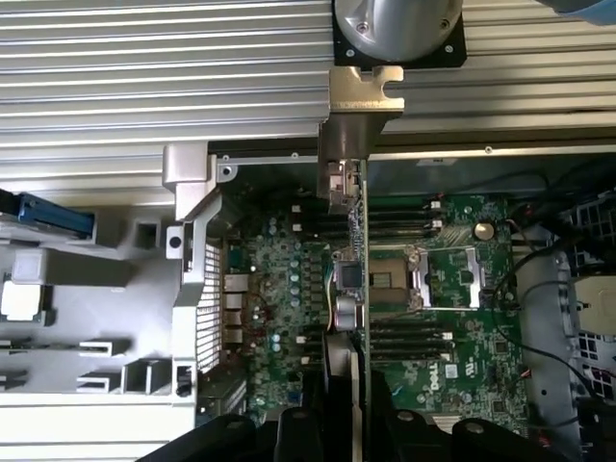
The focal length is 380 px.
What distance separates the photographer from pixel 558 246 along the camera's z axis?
0.409 metres

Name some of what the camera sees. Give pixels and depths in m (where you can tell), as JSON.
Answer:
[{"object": "motherboard", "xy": [433, 288], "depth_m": 0.402}, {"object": "gpu", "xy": [348, 279]}]

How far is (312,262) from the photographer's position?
0.405 m

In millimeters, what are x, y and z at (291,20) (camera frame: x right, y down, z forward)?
(-20, -273, 478)

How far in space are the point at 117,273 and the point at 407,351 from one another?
1.057 feet

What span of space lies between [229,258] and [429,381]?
244 millimetres

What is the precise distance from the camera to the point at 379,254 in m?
0.408

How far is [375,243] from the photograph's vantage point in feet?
1.346

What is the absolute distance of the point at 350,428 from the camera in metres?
0.121

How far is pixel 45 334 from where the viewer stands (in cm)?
42.3

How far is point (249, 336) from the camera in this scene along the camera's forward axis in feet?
1.312

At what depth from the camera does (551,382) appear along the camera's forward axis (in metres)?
0.395

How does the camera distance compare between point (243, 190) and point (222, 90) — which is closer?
point (243, 190)

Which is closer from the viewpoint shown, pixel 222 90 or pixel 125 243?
pixel 125 243

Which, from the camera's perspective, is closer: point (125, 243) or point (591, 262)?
point (591, 262)

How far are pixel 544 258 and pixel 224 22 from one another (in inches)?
18.80

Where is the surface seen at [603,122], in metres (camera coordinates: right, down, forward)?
(0.347, -0.132, 0.438)

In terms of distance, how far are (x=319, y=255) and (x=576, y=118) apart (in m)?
0.344
